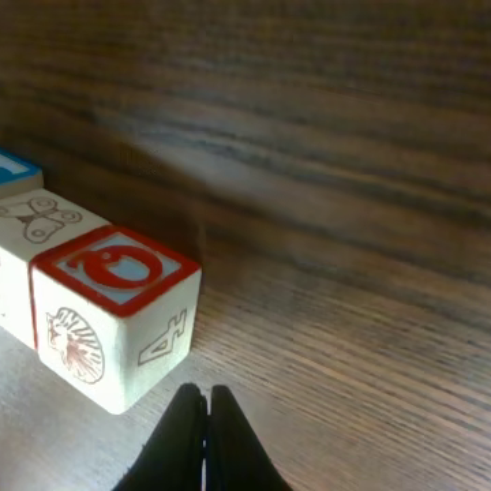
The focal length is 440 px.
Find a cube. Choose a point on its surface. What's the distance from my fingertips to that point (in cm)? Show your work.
Where the fingertips would meet: at (201, 406), depth ≈ 9.5 cm
Cube: at (116, 285), depth ≈ 9.9 cm
Forward = object depth - fingertip depth = 9.9 - 9.5 = 0.4 cm
Right of the fingertips ≈ -1.9 cm
Down from the fingertips ≈ -2.5 cm
Total distance = √(forward² + right² + down²) = √(0.4² + (-1.9)² + (-2.5)²) = 3.2 cm
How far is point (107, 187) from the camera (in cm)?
12.2
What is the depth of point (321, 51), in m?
0.078
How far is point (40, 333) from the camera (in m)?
0.108
